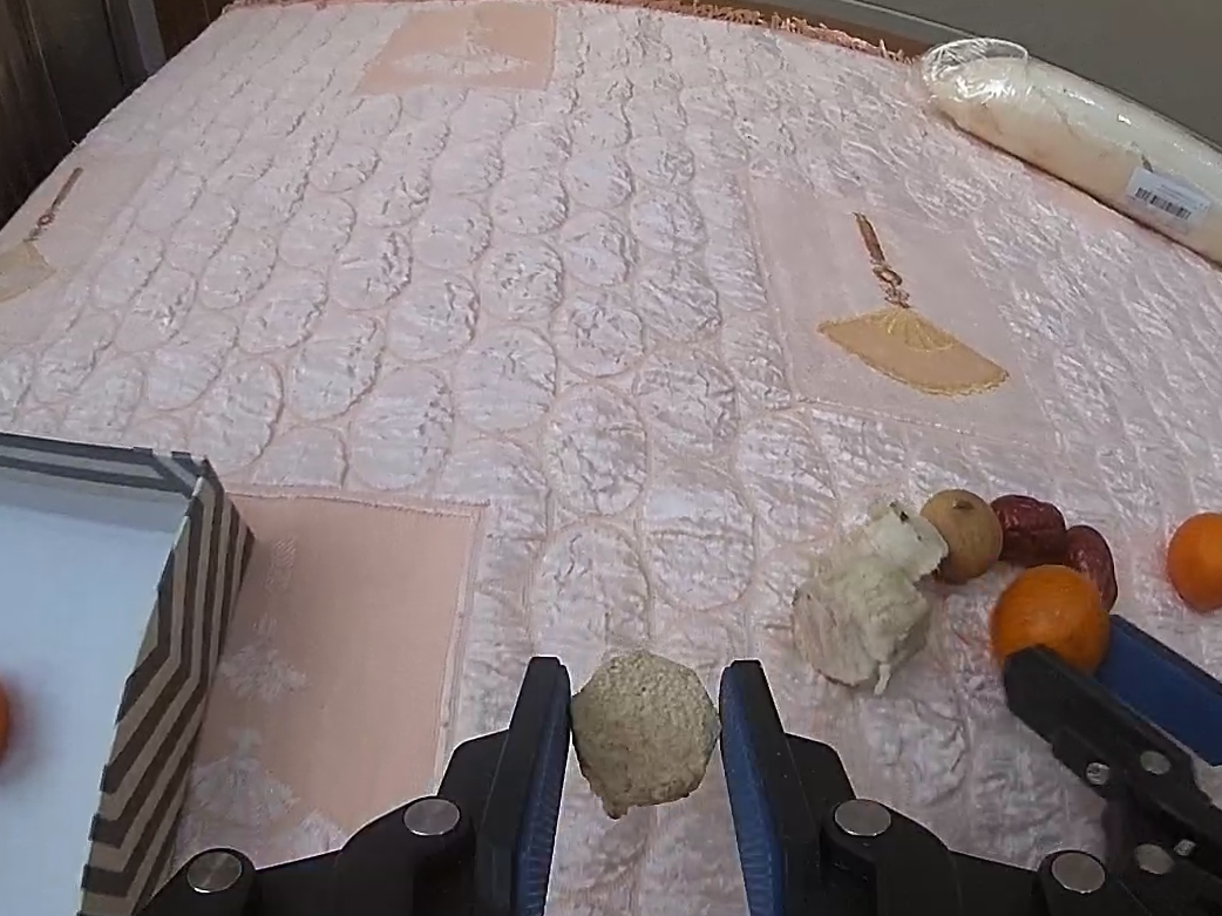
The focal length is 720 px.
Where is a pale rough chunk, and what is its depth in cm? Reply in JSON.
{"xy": [644, 731], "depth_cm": 11.7}
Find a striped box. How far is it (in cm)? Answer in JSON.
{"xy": [163, 638], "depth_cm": 12.4}
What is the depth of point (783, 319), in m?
0.244
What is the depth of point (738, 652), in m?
0.174
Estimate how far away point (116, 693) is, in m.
0.143
